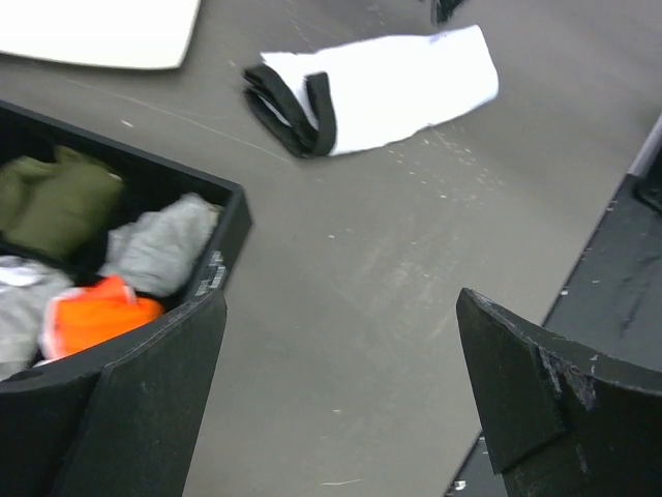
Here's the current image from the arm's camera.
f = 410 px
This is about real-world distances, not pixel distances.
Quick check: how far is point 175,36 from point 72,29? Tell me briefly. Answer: 9.3 cm
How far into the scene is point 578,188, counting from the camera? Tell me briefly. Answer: Maybe 38.7 cm.
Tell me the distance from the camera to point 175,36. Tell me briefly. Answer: The depth is 37.3 cm.
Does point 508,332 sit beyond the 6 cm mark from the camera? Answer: Yes.
